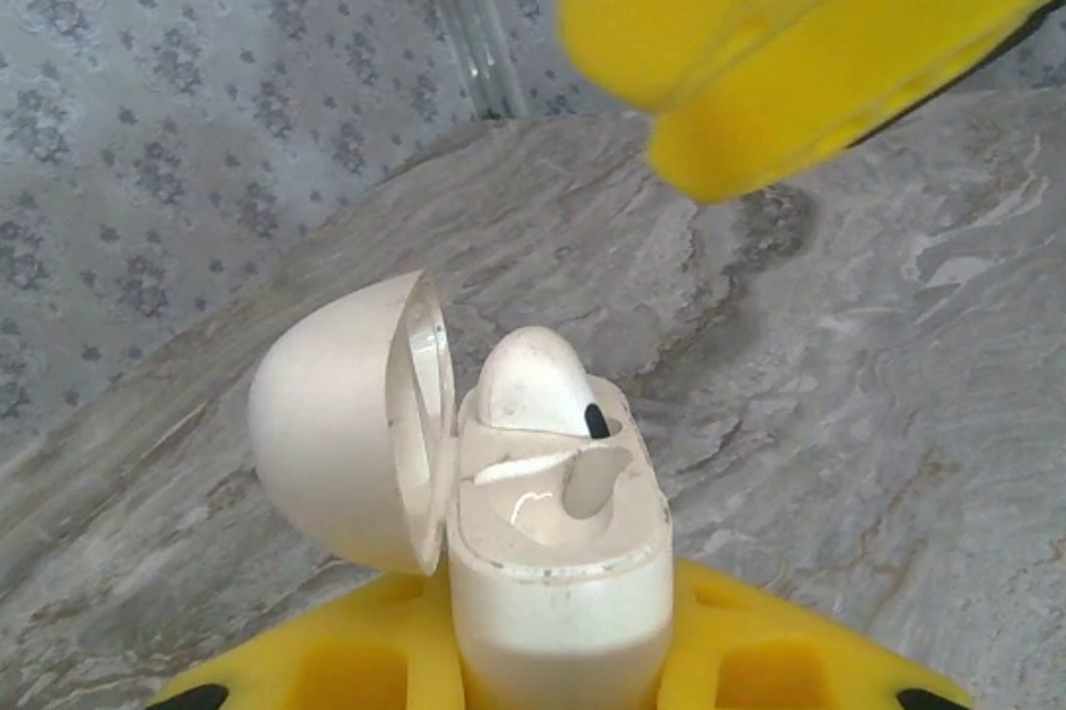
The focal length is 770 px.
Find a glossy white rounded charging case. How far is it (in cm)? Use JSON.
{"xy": [549, 514], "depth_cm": 7.1}
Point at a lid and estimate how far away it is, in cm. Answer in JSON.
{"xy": [353, 392], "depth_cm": 6.5}
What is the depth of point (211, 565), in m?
0.356
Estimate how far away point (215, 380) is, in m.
0.499
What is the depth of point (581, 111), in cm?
83.0
